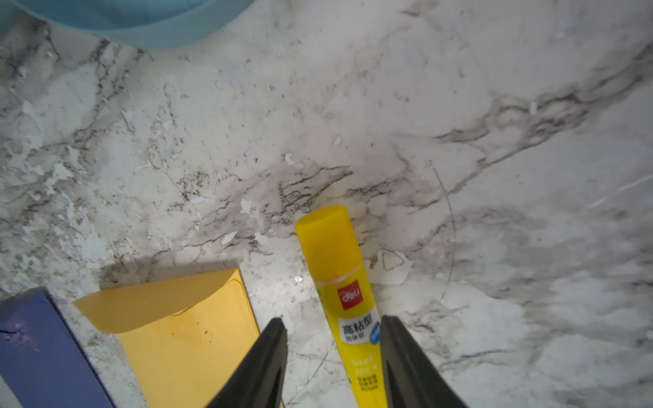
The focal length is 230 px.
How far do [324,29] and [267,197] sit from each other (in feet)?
0.257

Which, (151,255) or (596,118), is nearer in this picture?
(596,118)

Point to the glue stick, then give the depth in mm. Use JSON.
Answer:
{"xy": [339, 283], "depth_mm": 96}

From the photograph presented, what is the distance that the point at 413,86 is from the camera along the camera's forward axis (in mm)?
100

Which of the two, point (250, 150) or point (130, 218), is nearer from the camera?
point (250, 150)

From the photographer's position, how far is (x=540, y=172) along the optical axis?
0.099m

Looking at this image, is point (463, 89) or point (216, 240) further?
point (216, 240)

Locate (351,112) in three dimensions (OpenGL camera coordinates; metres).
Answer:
(0.011, 0.039, -0.107)

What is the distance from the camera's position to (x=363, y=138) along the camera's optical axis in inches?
4.26

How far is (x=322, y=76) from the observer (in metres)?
0.105

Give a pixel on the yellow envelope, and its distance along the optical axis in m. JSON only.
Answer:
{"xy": [187, 336], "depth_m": 0.152}

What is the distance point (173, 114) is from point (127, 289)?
0.111 metres

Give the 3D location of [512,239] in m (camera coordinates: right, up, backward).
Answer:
(0.086, -0.016, -0.107)

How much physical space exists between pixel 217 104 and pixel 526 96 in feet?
0.460

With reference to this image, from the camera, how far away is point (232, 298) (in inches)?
5.47

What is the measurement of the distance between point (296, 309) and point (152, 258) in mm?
96

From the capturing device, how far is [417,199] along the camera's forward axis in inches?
4.34

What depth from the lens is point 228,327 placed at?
0.145m

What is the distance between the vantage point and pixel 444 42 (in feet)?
0.311
